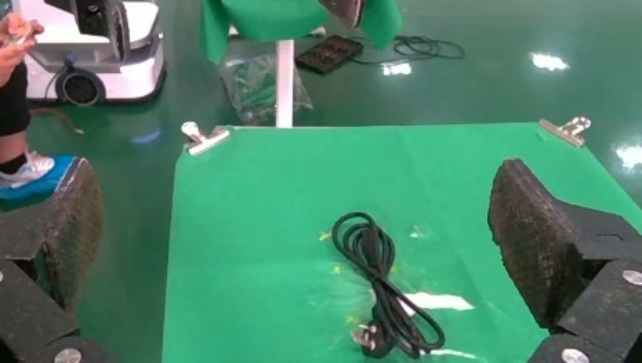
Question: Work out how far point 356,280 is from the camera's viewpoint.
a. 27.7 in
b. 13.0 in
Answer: a. 27.7 in

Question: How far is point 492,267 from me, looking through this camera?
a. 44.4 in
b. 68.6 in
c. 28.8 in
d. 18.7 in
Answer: c. 28.8 in

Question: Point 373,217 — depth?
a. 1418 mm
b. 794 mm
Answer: b. 794 mm

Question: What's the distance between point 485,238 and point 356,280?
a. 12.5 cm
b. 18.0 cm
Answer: b. 18.0 cm

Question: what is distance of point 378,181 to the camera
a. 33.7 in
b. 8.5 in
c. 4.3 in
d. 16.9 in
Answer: a. 33.7 in

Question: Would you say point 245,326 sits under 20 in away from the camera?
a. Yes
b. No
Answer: b. No

